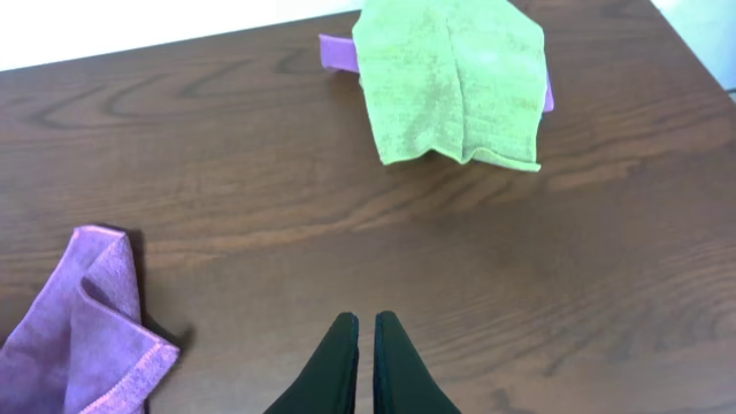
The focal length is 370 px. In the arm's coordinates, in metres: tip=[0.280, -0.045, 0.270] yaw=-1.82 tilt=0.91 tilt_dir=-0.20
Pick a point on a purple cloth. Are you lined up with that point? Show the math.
Purple cloth: at (85, 362)
Going straight down, the gripper lands at: (384, 382)
Gap right in the picture ~ -0.286 m
Gap up in the picture ~ 0.015 m
Picture right, in the arm's axes = (cos(yaw), sin(yaw)) = (cos(-1.82), sin(-1.82)) = (-0.247, -0.969)
Picture up, in the arm's axes = (-sin(yaw), cos(yaw)) = (0.969, -0.247)
Move = gap right * picture right + gap up * picture up = -0.286 * (-0.247, -0.969) + 0.015 * (0.969, -0.247) = (0.085, 0.273) m
Target = tip + move = (0.280, -0.045) + (0.085, 0.273) = (0.365, 0.228) m
Distance to move = sqrt(0.085**2 + 0.273**2) = 0.286 m
Lined up (within 0.02 m)? 0.286 >= 0.02, so no
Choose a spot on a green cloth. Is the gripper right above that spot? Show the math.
Green cloth: at (453, 67)
Going straight down, the gripper lands at: (384, 382)
Gap right in the picture ~ 0.089 m
Gap up in the picture ~ 0.331 m
Picture right, in the arm's axes = (cos(yaw), sin(yaw)) = (cos(-1.82), sin(-1.82)) = (-0.247, -0.969)
Picture up, in the arm's axes = (-sin(yaw), cos(yaw)) = (0.969, -0.247)
Move = gap right * picture right + gap up * picture up = 0.089 * (-0.247, -0.969) + 0.331 * (0.969, -0.247) = (0.299, -0.168) m
Target = tip + move = (0.280, -0.045) + (0.299, -0.168) = (0.579, -0.213) m
Distance to move = sqrt(0.299**2 + (-0.168)**2) = 0.343 m
Lined up (within 0.02 m)? 0.343 >= 0.02, so no
